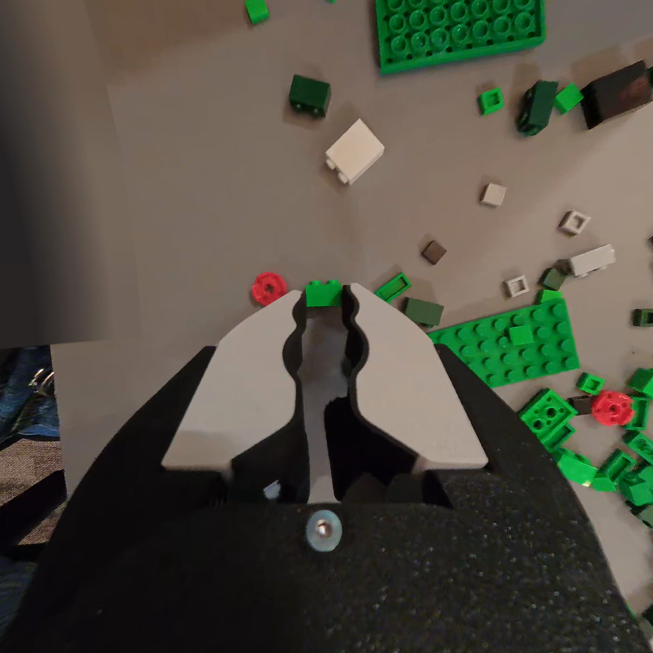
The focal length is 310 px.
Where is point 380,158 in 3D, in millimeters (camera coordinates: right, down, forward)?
(24, -75, 137)

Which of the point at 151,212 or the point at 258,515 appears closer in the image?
the point at 258,515

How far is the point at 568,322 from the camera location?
0.13m

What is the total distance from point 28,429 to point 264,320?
0.38m

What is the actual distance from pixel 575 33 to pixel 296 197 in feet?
0.43

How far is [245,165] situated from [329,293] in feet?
0.24

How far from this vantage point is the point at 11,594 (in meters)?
0.16

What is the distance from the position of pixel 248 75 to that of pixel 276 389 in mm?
142

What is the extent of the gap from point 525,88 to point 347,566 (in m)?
0.18

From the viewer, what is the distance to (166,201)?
149 mm

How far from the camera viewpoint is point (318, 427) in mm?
160

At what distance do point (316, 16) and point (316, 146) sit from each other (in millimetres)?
53

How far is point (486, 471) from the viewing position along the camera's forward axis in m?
0.06

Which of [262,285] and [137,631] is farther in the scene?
[262,285]

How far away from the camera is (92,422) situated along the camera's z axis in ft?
0.56

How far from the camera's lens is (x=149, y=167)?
0.481 ft

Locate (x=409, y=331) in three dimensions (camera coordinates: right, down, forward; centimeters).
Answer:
(2.7, 0.2, 10.0)

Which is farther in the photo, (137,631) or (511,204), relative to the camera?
(511,204)

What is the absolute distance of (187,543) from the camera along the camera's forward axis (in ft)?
0.16

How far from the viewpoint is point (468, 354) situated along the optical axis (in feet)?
0.47

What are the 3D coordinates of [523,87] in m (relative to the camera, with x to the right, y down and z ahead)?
(0.083, -0.101, 0.127)
